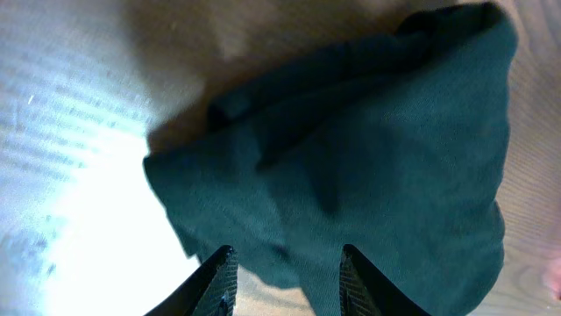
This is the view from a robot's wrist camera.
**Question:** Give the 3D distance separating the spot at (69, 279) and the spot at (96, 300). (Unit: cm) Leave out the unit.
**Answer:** 2.1

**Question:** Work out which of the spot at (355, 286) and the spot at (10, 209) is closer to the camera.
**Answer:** spot at (355, 286)

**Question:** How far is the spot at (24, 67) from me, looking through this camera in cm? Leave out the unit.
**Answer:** 10.6

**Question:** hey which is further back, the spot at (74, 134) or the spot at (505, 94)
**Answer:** spot at (505, 94)

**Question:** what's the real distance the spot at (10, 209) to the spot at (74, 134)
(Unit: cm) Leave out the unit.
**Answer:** 4.4

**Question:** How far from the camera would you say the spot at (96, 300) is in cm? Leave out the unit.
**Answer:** 15.7

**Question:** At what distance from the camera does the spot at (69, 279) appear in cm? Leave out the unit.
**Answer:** 14.6

